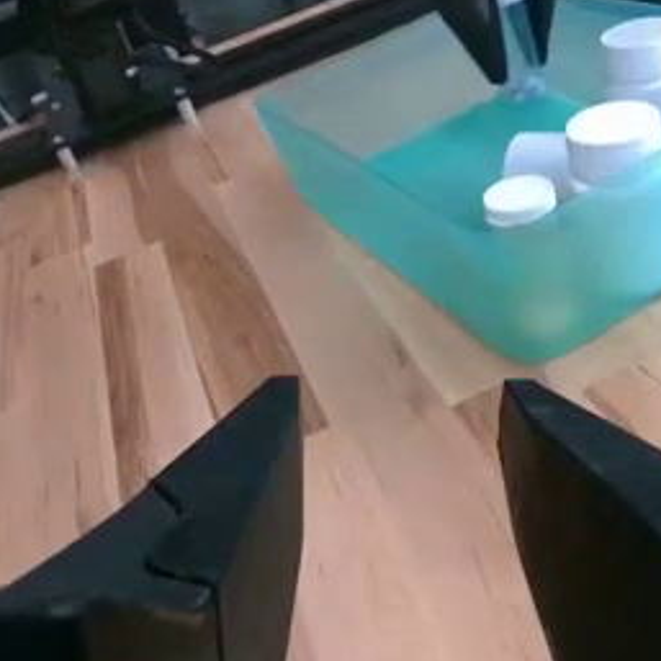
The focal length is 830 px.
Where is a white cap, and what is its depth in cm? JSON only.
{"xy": [520, 199], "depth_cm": 31.1}
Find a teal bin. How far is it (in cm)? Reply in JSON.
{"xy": [389, 122], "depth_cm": 53.7}
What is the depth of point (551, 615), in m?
0.088
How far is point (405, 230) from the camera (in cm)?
36.8
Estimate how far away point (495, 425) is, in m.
0.310
